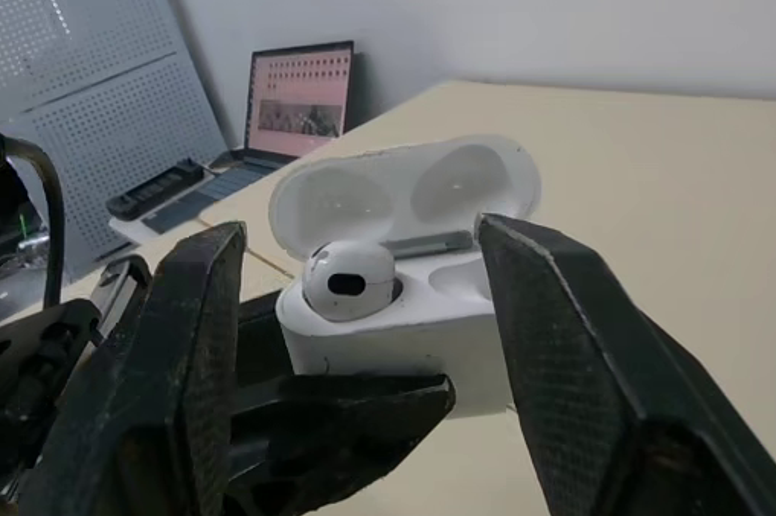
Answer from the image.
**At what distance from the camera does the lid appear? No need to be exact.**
~0.12 meters

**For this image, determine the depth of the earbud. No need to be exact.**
~0.11 meters

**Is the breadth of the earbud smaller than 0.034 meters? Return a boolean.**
true

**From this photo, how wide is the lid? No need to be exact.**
~0.02 meters

